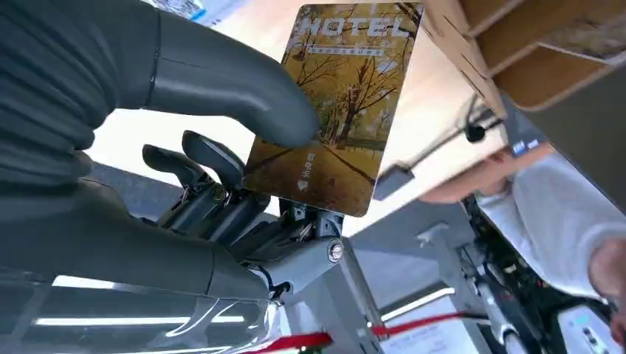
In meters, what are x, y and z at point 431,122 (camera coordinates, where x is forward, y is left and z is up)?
(0.403, -0.149, 0.073)

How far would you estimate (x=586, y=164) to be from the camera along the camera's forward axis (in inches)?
10.63

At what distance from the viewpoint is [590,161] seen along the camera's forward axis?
26.8 cm

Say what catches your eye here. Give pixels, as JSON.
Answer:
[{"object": "card", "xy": [338, 104]}]

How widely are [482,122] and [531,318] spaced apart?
5.003 feet

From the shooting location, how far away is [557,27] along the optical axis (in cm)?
15.5

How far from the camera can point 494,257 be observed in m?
1.744

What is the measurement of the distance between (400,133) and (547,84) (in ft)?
0.758

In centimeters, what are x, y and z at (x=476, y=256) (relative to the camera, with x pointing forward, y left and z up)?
(180.9, -92.8, -43.9)

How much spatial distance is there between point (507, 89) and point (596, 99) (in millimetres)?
180

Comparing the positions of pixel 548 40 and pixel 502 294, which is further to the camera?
pixel 502 294

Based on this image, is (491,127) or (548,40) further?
(491,127)

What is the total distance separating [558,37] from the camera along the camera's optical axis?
0.499 feet

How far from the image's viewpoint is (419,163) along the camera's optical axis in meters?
0.482

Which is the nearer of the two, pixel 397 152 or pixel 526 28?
pixel 526 28

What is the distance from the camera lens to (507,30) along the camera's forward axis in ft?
0.548

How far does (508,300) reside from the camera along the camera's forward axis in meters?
1.592

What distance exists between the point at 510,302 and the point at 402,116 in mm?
1644
